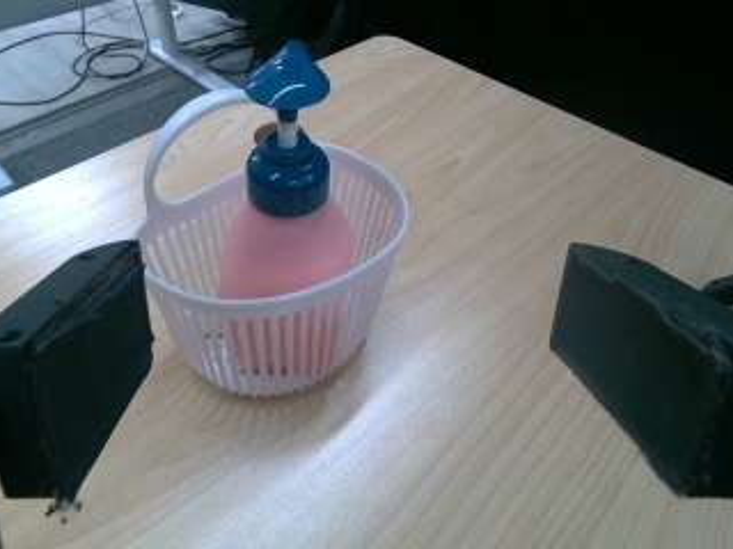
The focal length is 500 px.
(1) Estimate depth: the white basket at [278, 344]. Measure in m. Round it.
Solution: 0.24 m
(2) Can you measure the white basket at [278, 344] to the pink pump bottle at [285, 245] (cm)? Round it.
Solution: 5 cm
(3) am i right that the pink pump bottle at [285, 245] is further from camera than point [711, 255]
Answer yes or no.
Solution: no
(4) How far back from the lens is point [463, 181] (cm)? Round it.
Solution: 43 cm
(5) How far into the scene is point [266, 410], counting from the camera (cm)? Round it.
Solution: 28 cm
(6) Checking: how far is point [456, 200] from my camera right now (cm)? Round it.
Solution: 42 cm
